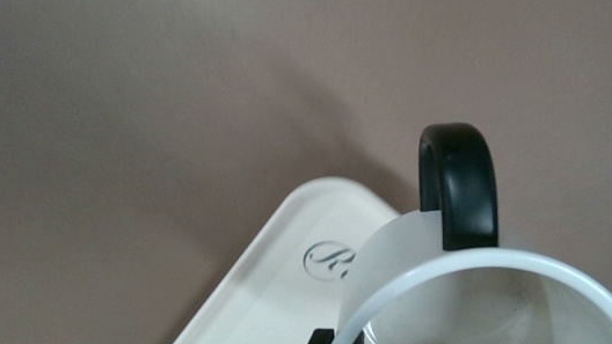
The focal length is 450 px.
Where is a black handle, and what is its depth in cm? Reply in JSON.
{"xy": [458, 183], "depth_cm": 12.7}
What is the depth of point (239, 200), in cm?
25.7
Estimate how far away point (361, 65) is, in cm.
25.0
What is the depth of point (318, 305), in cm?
26.6
